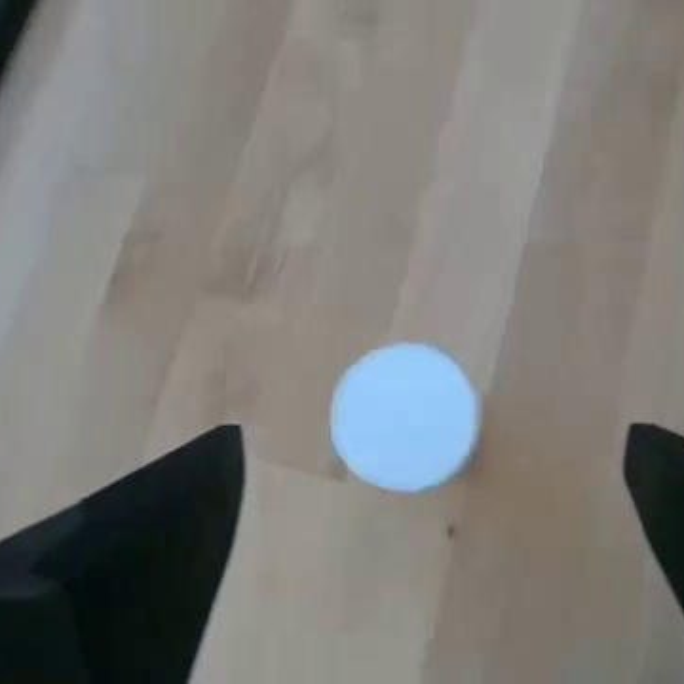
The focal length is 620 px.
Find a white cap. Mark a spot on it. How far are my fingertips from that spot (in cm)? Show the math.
Where the fingertips would meet: at (440, 455), depth ~ 11.0 cm
White cap: at (405, 417), depth ~ 18.2 cm
Forward = object depth - fingertip depth = 18.2 - 11.0 = 7.2 cm
Right of the fingertips ~ -0.3 cm
Down from the fingertips ~ 0.1 cm
Straight-line distance = sqrt(forward**2 + right**2 + down**2) = sqrt(7.2**2 + (-0.3)**2 + 0.1**2) = 7.2 cm
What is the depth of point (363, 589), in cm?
23.7
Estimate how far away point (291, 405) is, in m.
0.261
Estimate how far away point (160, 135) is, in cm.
30.8
